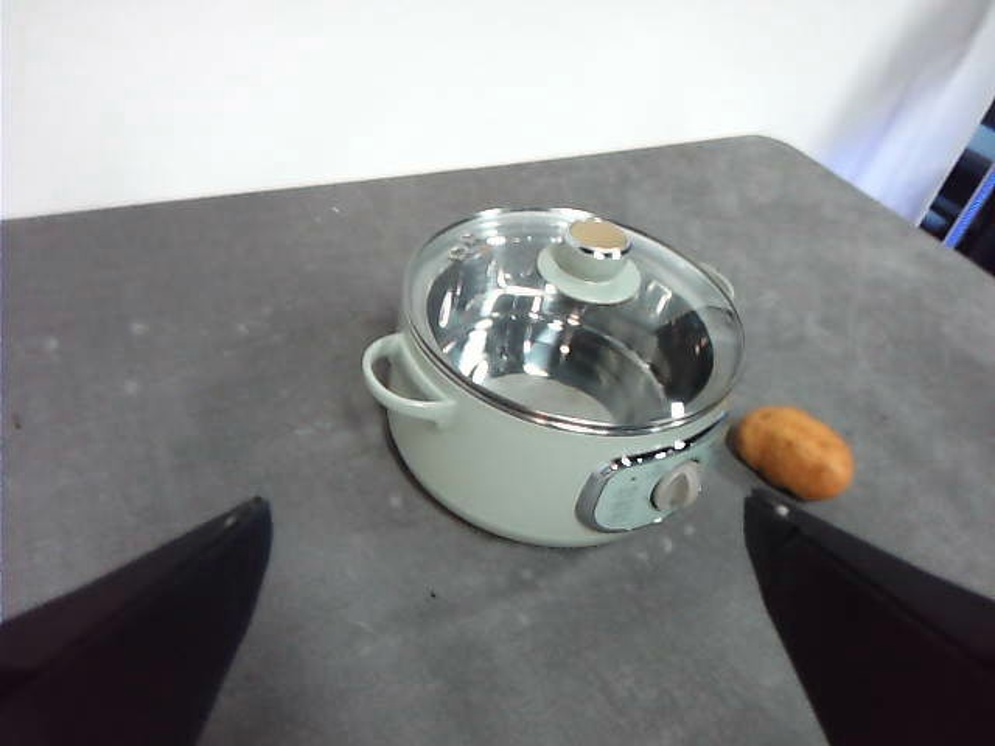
If we only count the gripper's forward direction, how far is the pot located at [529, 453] from the fingertips in mm? Reply in plain English.
259 mm or so.
what's the side-to-side gap from the fingers to the pot
[mm] Reply in plain English.
Best guess: 12 mm right.
